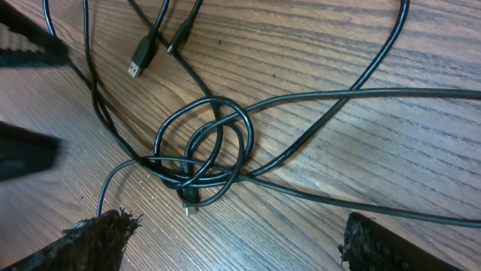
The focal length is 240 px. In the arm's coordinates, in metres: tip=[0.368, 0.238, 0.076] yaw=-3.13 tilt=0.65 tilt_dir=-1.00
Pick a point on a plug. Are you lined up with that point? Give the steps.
Plug: at (146, 50)
Where the gripper would land if it went straight down: (284, 196)
Offset right in the image ≈ -0.127 m
Offset up in the image ≈ 0.128 m
Image right, in the arm's axes = (cos(yaw), sin(yaw)) = (cos(-3.13), sin(-3.13)) = (-1.000, -0.012)
Image up, in the arm's axes = (-sin(yaw), cos(yaw)) = (0.012, -1.000)
Move = offset right × image right + offset up × image up = -0.127 × (-1.000, -0.012) + 0.128 × (0.012, -1.000) = (0.129, -0.126) m
Target = tip + move = (0.368, 0.238) + (0.129, -0.126) = (0.497, 0.112) m
Distance to move = √(0.129² + (-0.126)²) = 0.180 m
Lined up (within 0.02 m)? 0.180 ≥ 0.02, so no
